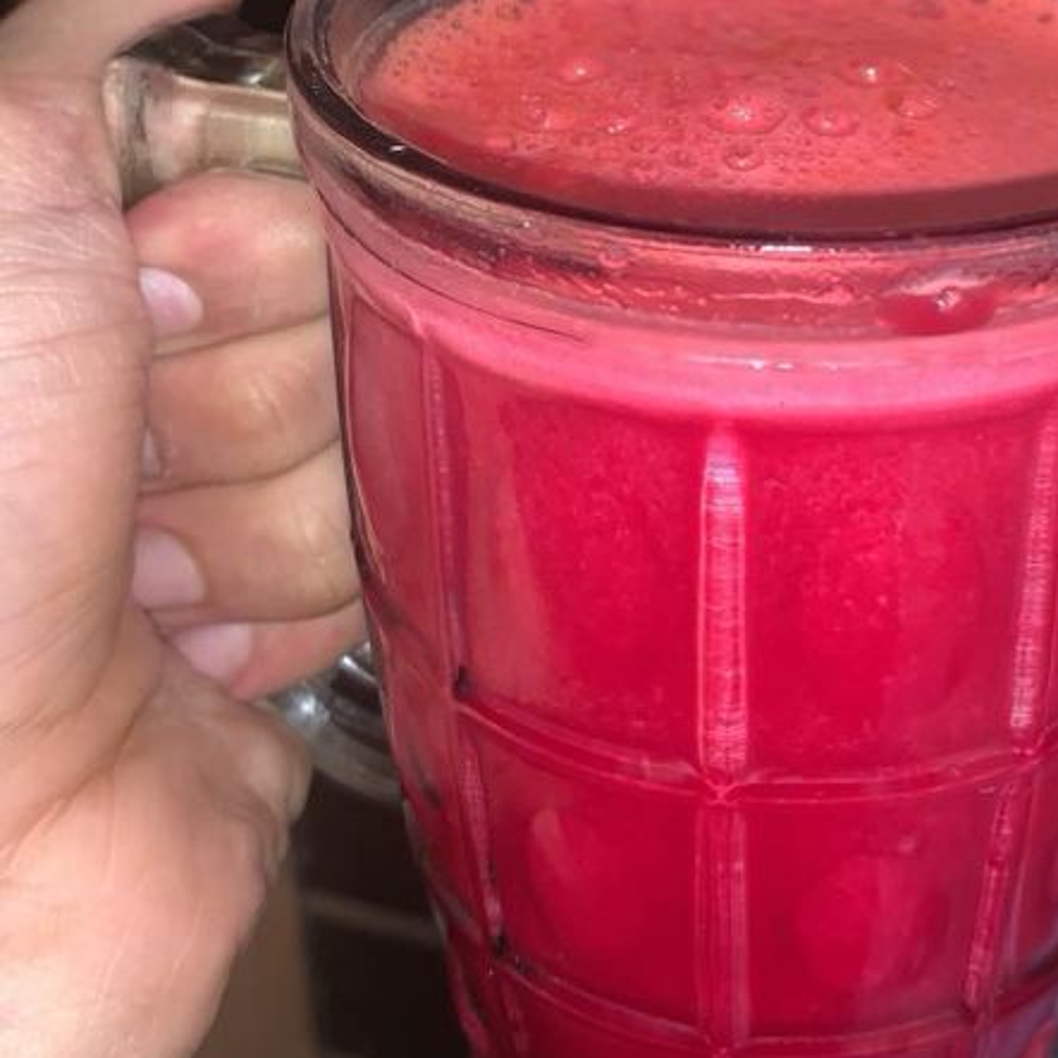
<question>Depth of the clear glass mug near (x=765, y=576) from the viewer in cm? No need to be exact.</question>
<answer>28 centimeters</answer>
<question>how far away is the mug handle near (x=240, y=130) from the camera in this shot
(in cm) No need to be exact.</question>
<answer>31 centimeters</answer>
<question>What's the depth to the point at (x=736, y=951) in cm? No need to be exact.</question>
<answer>30 centimeters</answer>
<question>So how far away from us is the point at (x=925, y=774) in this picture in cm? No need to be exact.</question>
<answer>29 centimeters</answer>
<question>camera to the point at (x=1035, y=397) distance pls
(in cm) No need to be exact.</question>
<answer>28 centimeters</answer>
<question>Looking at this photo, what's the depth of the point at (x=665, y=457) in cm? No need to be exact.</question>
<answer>28 centimeters</answer>
